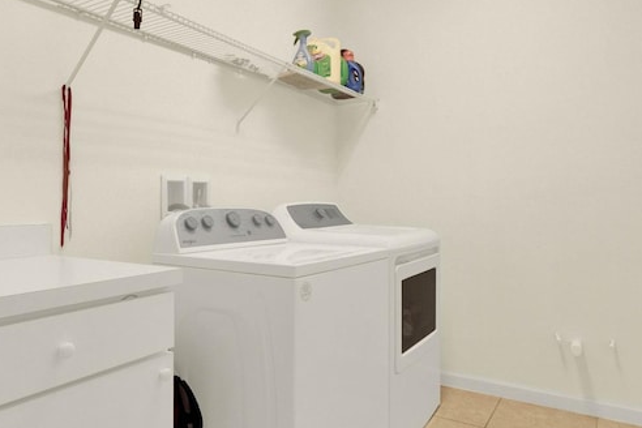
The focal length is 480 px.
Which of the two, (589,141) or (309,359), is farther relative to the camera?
(589,141)

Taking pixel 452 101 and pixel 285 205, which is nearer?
pixel 285 205

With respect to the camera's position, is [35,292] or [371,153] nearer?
[35,292]

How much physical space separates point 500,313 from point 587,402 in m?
0.50

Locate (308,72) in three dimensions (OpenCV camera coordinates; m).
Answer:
(-0.06, -0.61, 2.05)

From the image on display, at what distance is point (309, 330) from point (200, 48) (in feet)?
3.75

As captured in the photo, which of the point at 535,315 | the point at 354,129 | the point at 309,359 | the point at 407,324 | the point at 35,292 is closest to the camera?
the point at 35,292

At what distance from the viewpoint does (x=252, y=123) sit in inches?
84.0

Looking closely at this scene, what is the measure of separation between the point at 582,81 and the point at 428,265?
109cm

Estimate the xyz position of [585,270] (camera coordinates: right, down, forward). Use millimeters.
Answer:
(1179, 253, 2211)

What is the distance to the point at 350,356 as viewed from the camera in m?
1.45

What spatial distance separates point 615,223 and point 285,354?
1.67m

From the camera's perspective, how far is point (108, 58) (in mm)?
1475

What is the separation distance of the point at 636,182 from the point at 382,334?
1341mm

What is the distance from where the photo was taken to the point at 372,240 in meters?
1.74

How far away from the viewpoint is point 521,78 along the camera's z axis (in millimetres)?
2317

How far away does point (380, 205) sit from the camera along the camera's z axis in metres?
2.67

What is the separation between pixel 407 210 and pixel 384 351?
3.63 ft

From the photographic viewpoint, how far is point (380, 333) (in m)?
1.61

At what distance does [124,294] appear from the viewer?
2.92 feet

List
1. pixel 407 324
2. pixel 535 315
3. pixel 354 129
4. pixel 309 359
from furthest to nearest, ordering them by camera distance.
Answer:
pixel 354 129 → pixel 535 315 → pixel 407 324 → pixel 309 359

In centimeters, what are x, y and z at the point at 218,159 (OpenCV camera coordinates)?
(-42, -22, 193)

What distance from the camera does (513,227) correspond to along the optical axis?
2.34 metres
